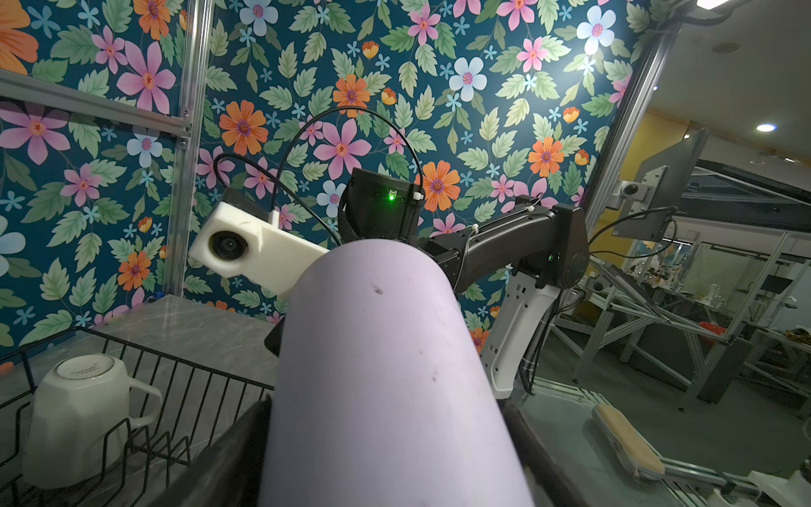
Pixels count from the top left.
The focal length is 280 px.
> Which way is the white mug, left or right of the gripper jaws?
Left
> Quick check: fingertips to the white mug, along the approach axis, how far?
0.150 meters
